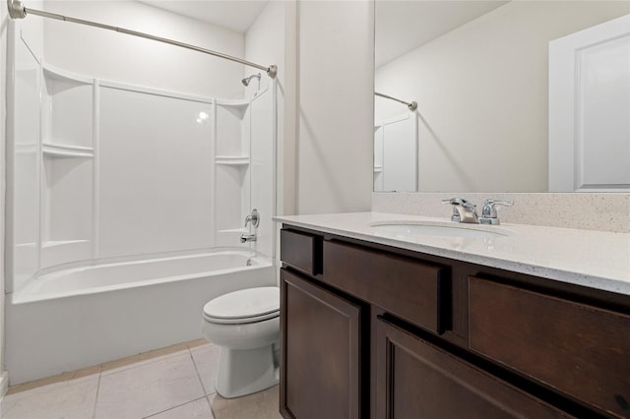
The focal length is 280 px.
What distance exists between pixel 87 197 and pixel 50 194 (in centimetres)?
21

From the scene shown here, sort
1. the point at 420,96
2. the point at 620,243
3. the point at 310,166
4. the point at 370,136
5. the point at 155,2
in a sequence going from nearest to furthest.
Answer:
1. the point at 620,243
2. the point at 420,96
3. the point at 370,136
4. the point at 310,166
5. the point at 155,2

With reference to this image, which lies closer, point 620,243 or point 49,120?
point 620,243

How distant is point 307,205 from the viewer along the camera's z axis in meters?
1.93

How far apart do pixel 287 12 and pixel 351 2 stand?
609 mm

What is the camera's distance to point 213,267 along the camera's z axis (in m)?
2.70

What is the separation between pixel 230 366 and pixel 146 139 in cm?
207

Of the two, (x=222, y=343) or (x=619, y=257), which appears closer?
(x=619, y=257)

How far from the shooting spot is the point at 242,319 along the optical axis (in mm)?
1344

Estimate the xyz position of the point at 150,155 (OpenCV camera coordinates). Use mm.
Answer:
(-1464, -476, 2525)

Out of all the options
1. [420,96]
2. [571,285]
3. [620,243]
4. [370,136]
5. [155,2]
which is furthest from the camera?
[155,2]

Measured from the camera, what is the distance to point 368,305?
0.74 metres

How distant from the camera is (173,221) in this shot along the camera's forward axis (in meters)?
2.63

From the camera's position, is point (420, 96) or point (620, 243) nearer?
point (620, 243)

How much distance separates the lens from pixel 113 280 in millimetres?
2283

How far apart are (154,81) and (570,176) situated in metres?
2.96

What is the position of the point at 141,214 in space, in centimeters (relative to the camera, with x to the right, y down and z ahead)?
(-152, 5, 248)

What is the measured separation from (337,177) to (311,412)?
114cm

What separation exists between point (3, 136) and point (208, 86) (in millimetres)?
1679

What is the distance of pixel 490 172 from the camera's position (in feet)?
3.30

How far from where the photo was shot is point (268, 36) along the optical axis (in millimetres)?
2301

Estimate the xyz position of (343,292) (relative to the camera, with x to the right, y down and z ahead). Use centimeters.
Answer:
(8, 24, 84)

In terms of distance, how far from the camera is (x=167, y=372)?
1.57 metres
